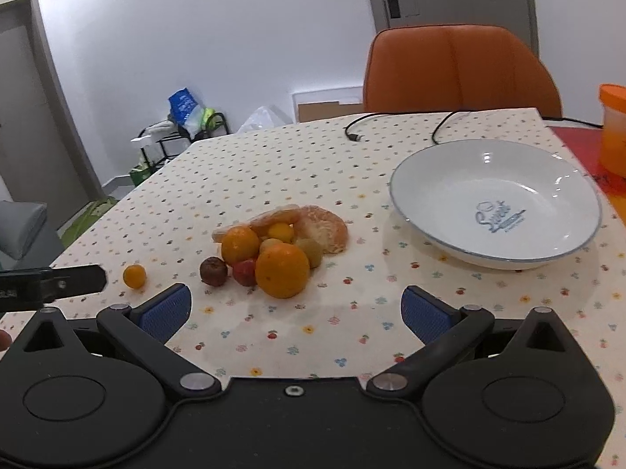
Turning the camera which way, right or left, would succeed in moving the white plate at x=501, y=204 toward the centre of the frame?
Right
If you stood in front of the camera, facing it, which way, right or left, would you turn your head to look straight at the white plate at x=501, y=204?
Left
